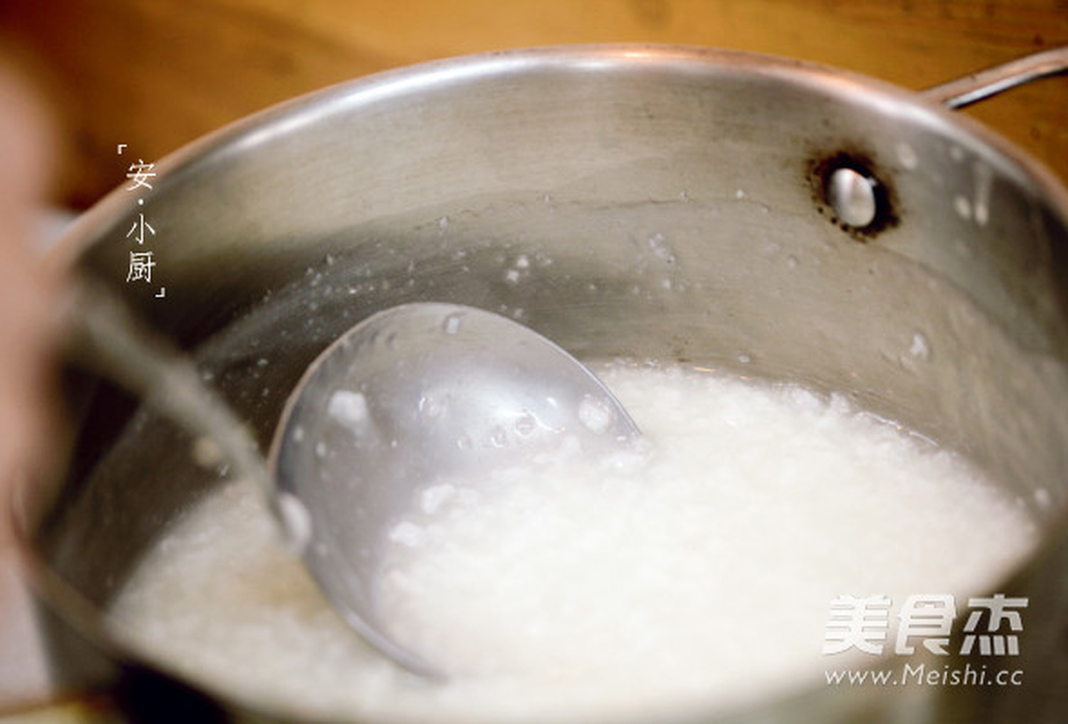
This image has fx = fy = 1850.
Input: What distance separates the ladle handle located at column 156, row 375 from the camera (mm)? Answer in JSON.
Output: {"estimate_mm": 415}
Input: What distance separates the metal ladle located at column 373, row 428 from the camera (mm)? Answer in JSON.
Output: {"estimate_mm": 423}
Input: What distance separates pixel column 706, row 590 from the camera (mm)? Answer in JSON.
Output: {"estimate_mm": 397}
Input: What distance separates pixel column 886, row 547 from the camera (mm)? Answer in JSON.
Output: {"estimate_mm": 407}
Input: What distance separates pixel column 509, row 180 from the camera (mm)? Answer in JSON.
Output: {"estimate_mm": 446}
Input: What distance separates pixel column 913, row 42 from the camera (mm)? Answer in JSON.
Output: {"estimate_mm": 483}
